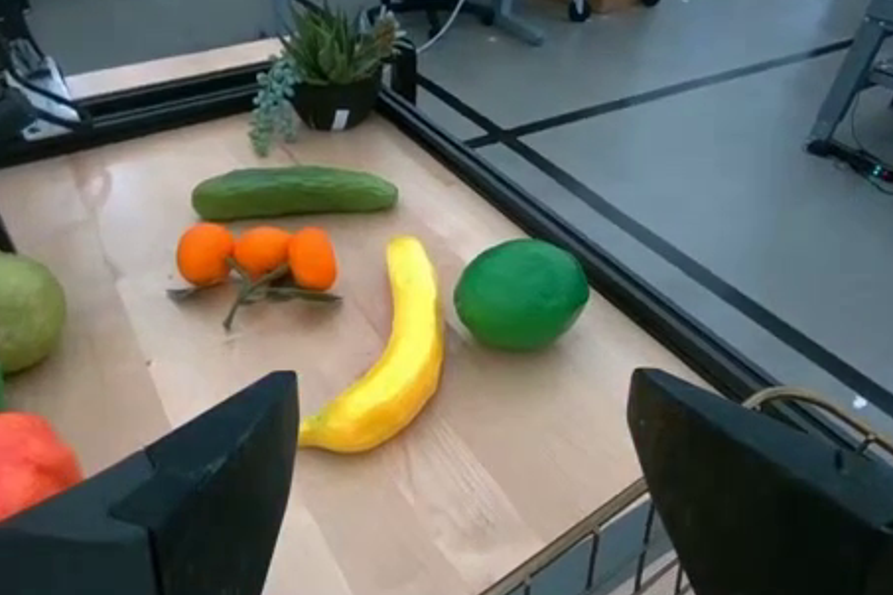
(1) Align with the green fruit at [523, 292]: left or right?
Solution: right
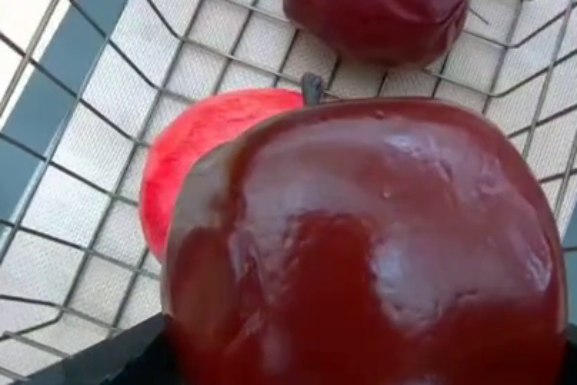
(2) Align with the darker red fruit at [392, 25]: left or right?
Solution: right
